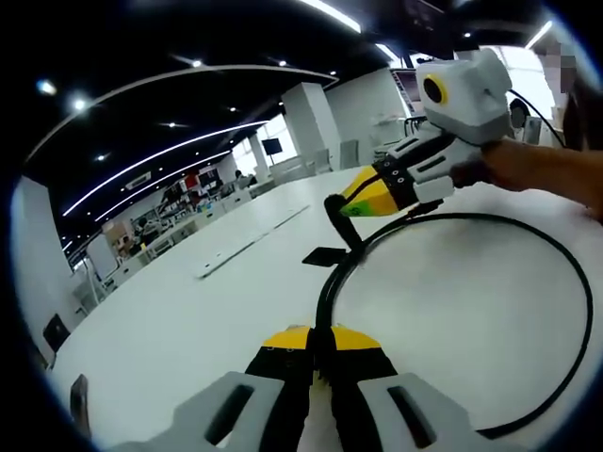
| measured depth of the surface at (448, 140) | 13.3 cm |
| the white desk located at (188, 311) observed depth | 20.4 cm |
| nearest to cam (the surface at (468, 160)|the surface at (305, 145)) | The surface at (468, 160) |
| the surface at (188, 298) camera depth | 23.7 cm |
